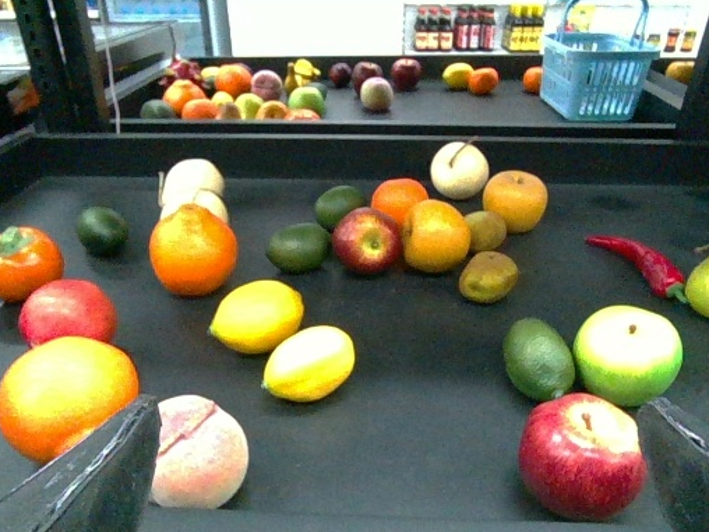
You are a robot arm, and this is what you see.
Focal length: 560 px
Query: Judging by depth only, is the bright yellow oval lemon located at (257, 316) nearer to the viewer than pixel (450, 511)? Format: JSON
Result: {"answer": false}
